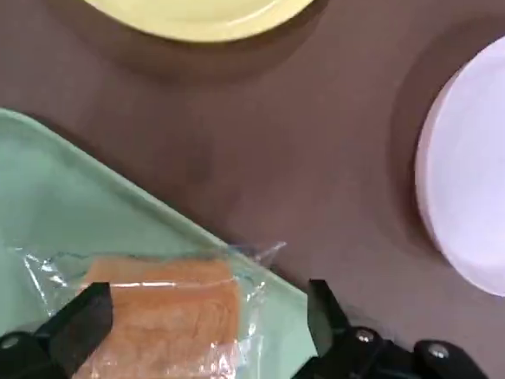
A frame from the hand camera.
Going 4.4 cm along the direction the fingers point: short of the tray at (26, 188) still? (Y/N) N.
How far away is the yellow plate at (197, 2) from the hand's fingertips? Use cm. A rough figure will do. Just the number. 15
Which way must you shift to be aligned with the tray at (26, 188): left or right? left
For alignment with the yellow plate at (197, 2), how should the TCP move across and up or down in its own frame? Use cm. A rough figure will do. 1 left, 14 up
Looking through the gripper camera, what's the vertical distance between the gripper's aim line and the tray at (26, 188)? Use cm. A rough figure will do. 4 up
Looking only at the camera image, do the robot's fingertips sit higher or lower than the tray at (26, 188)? Lower.
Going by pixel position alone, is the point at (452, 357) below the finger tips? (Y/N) Y.
